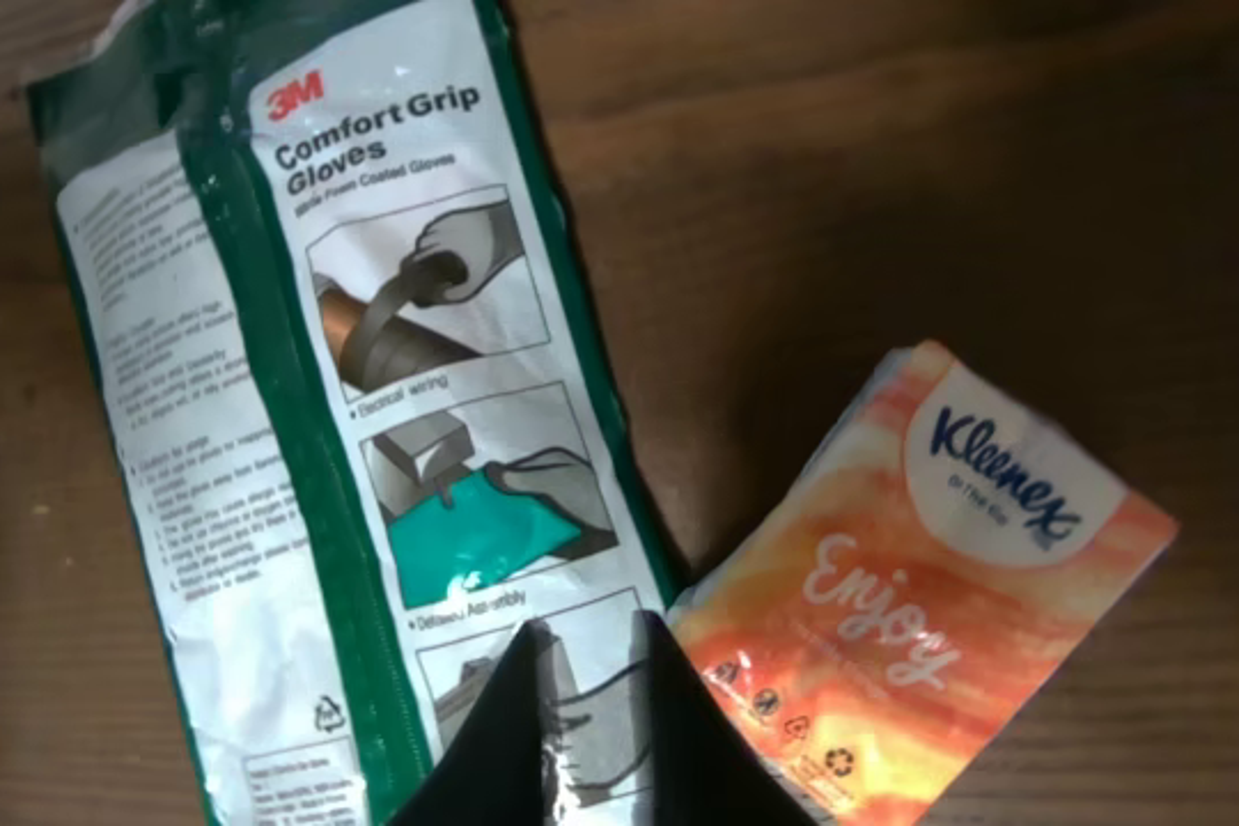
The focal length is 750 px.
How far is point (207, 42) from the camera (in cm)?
19.0
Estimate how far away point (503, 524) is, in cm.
15.4
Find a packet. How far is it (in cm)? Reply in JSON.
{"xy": [944, 554], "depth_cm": 12.2}
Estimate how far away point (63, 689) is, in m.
0.210
